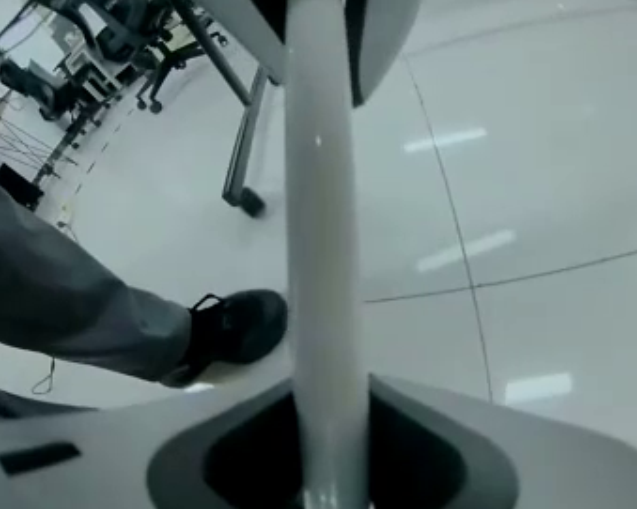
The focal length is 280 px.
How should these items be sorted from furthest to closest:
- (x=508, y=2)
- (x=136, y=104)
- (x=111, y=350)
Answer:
(x=136, y=104) → (x=508, y=2) → (x=111, y=350)

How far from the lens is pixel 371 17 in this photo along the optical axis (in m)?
0.066

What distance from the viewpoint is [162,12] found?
959 millimetres

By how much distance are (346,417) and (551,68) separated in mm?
712

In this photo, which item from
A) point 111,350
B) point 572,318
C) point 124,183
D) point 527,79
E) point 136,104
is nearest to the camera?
point 572,318

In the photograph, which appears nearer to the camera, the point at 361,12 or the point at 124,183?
the point at 361,12

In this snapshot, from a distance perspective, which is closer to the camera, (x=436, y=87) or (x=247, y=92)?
(x=436, y=87)

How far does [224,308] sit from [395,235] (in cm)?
27.3

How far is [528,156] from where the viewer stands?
1.166 ft

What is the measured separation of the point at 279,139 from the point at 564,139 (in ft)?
1.948

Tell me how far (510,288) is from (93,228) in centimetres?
129.4

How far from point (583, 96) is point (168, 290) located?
0.918 m

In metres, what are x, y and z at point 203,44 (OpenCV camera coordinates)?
(-0.241, -0.417, 0.461)

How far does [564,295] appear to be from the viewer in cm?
26.7

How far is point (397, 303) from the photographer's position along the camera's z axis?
0.361m

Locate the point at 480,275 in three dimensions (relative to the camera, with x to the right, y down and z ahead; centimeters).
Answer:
(20.3, 3.0, 32.6)

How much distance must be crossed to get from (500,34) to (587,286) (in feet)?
2.155

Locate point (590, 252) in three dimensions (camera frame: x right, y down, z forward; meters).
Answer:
(0.340, 0.008, 0.266)

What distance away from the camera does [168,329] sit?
1.168 feet

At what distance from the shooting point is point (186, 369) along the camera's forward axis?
1.336 feet

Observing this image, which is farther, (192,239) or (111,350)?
(192,239)

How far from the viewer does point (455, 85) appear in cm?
48.4

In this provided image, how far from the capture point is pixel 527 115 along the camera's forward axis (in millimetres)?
384
